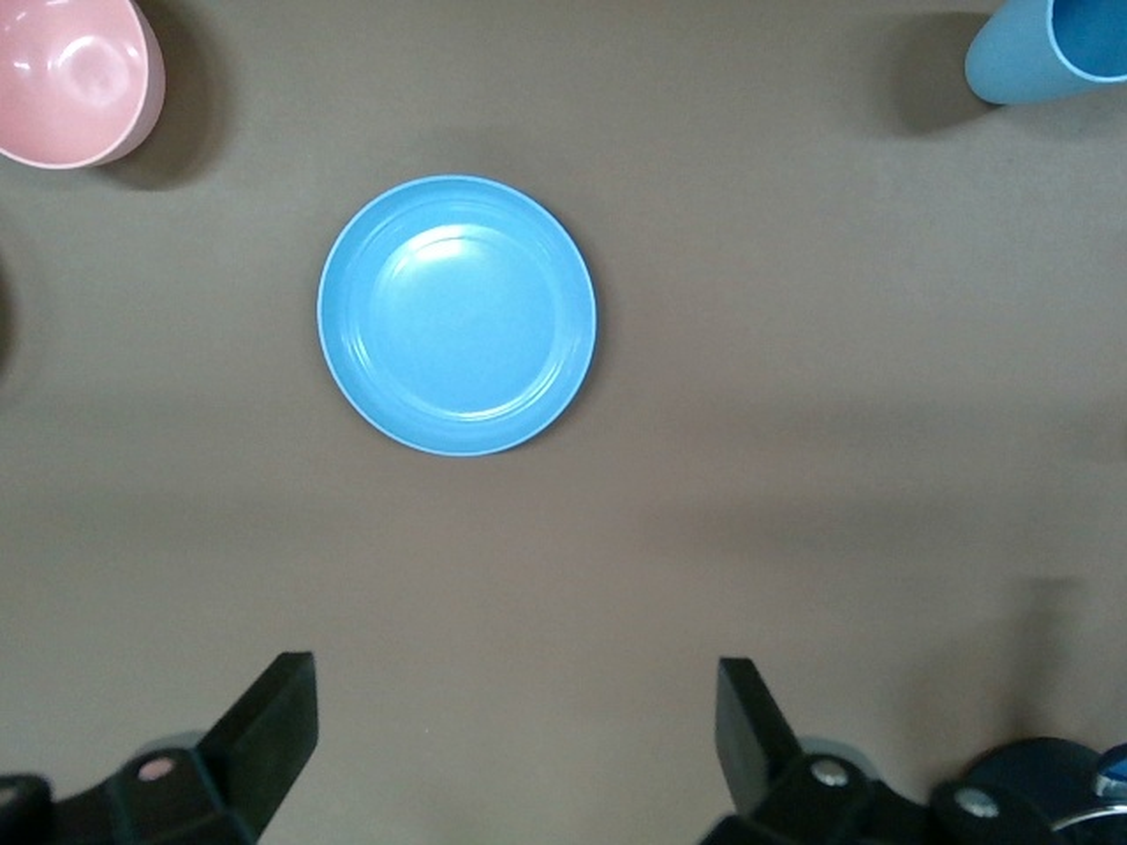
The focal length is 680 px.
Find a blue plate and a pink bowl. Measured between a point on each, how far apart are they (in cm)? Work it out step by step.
Blue plate: at (455, 303), depth ≈ 50.0 cm
Pink bowl: at (80, 60), depth ≈ 46.2 cm
Offset across the image ≈ 29.7 cm
Depth offset = 50.0 - 46.2 = 3.8 cm
Distance = √(offset across the image² + depth offset²) = √(29.7² + 3.8²) = 29.9 cm
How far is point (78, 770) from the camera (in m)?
0.606
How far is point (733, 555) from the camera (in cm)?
54.7
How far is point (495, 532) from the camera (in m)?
0.546
